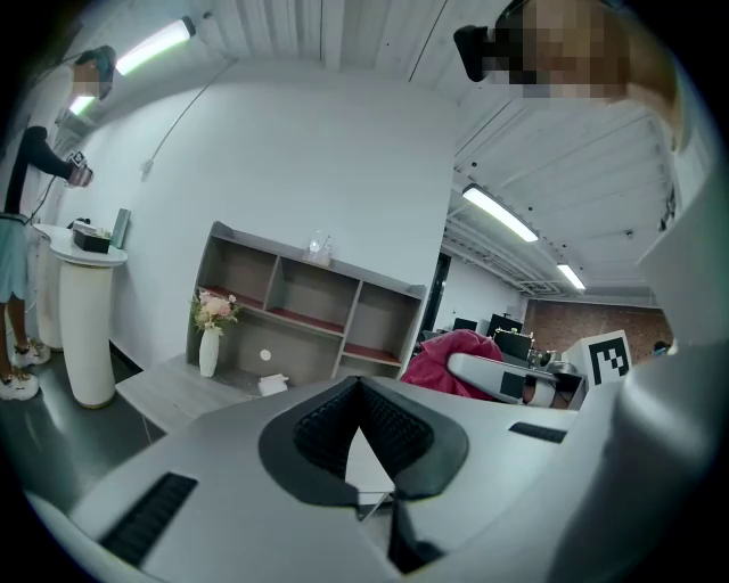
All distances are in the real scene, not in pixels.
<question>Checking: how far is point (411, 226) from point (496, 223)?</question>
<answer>254.3 cm.</answer>
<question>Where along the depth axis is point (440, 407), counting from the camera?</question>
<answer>6.8 cm.</answer>
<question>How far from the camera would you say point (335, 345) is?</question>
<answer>72.7 cm.</answer>
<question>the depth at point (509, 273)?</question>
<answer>369.0 cm.</answer>
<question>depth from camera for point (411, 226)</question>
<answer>79.1 cm.</answer>
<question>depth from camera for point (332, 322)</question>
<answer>72.8 cm.</answer>
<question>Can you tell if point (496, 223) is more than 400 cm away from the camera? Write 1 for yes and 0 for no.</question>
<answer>0</answer>
